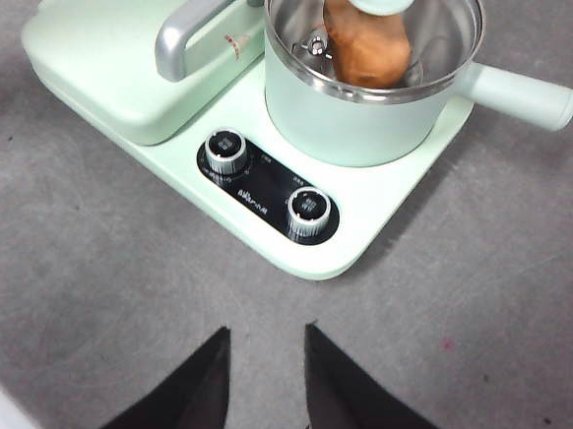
Where's the lid at 91,48 relative to you, gripper frame, all three ways?
Answer:
14.8cm to the left, 8.2cm up, 30.4cm forward.
Please report the left/right offset of the orange-brown wrinkled potato from the gripper.
Answer:
7.5cm to the right.
Please tell me if, in the camera image, the end effector must shift up or down to be aimed at the orange-brown wrinkled potato.
Answer:
Up.
Along the line the hand is pointing, how far ahead of the fingertips does the orange-brown wrinkled potato lie?
Answer:
24.5cm.
